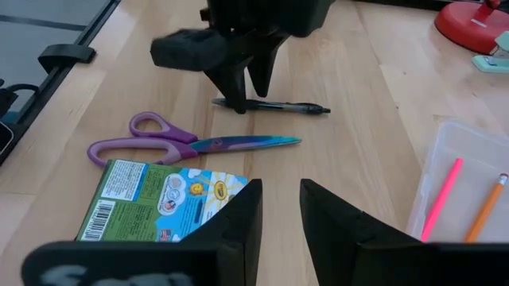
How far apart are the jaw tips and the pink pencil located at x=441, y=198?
roughly 23.4 centimeters
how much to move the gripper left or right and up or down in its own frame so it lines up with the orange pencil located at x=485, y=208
Shift 22.0 centimeters right and 9.4 centimeters down.
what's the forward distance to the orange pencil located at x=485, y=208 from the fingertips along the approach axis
Approximately 12.2 centimeters.
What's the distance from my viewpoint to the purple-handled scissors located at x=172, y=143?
It's 25.4 centimeters away.
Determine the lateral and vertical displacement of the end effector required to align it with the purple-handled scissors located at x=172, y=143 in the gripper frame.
Shift 9.3 centimeters left and 3.2 centimeters down.
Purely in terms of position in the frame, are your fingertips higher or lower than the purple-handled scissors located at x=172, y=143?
The fingertips are lower in the frame.
